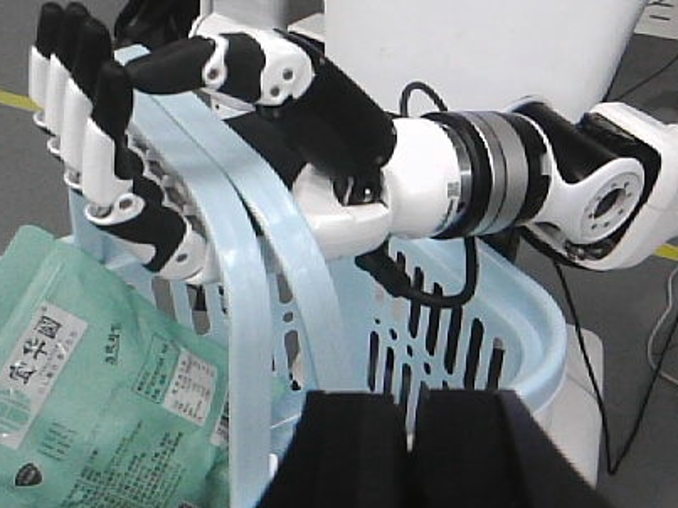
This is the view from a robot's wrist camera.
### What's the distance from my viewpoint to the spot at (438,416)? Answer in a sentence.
It's 4.3 inches away.

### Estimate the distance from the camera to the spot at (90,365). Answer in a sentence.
The depth is 17.5 inches.

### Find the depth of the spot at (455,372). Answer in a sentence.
Its depth is about 19.3 inches.

